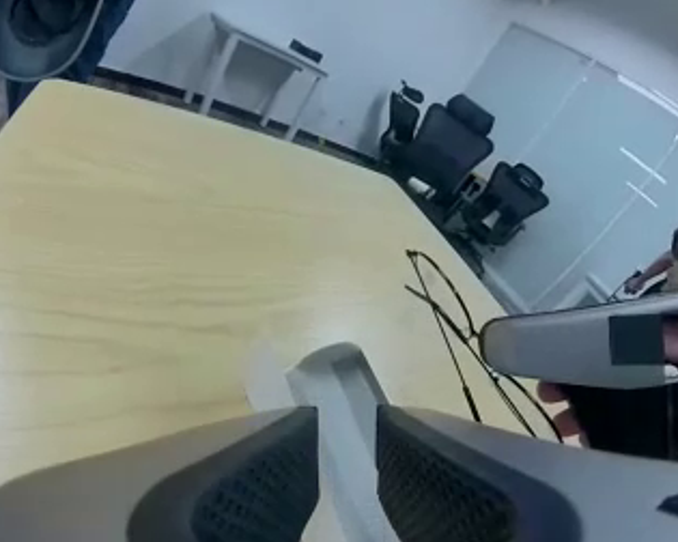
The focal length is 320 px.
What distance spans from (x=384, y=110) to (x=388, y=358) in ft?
12.512

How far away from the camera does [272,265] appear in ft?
0.916

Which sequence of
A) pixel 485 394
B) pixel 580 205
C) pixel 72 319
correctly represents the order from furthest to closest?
1. pixel 580 205
2. pixel 485 394
3. pixel 72 319

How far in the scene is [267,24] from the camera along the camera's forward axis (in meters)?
2.299

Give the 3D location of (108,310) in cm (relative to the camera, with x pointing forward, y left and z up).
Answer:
(17.3, 13.7, -2.5)

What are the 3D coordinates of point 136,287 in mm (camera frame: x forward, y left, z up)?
(194, 131, -12)

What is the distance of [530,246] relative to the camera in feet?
10.136

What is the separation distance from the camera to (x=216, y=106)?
2635 millimetres

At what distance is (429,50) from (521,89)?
1.148 m

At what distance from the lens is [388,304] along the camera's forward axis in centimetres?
33.0

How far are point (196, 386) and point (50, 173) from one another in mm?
213

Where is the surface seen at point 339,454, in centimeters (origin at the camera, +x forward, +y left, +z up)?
(18.7, 0.0, -11.3)

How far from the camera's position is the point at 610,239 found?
253.9 cm

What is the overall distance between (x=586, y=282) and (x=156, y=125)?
100.27 inches

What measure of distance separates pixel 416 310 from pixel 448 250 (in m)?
0.240

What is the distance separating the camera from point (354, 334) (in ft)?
0.893

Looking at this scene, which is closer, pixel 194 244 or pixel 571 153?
pixel 194 244

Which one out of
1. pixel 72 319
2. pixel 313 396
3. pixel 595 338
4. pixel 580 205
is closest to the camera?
pixel 595 338

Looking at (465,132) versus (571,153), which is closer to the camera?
(465,132)

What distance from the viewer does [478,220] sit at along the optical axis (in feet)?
9.342

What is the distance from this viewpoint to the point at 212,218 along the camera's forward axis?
0.926 feet

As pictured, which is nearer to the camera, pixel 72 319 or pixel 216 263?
pixel 72 319

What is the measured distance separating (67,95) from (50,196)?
0.198 m
